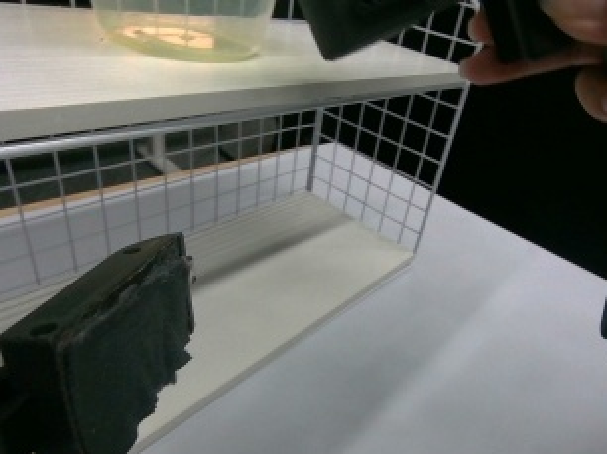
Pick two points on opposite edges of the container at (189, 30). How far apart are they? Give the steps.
Physical size ≈ 7.4 cm
Edge pixels: (106, 30), (264, 30)
Size in pixels = 264 - 106 = 158 px
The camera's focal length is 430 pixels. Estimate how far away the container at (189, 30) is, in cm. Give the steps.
Depth = focal length × physical size / size in pixels = 430 × 7.4 / 158 = 20.1 cm
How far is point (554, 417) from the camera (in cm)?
32.0
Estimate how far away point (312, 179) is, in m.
0.50
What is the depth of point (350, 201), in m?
0.53
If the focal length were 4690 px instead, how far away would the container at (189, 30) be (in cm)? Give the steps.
Depth = focal length × physical size / size in pixels = 4690 × 7.4 / 158 = 219.7 cm
